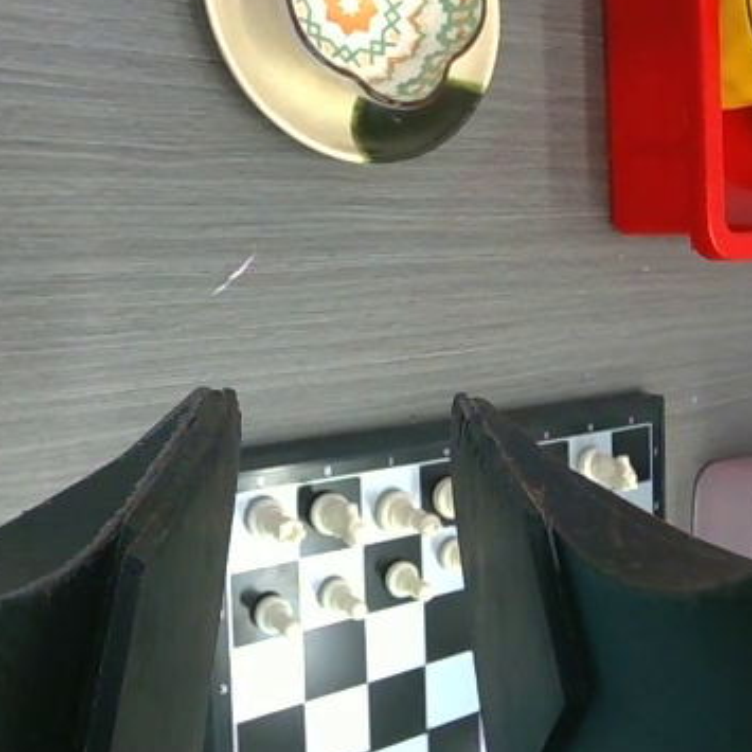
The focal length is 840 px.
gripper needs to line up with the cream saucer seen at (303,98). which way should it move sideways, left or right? left
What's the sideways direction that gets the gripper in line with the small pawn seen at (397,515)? right
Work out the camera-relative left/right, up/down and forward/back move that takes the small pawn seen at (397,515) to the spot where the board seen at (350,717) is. left 0.021 m; down 0.088 m; back 0.008 m
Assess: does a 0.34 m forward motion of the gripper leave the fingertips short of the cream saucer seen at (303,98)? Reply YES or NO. NO
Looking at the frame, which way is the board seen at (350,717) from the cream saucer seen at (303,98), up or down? down
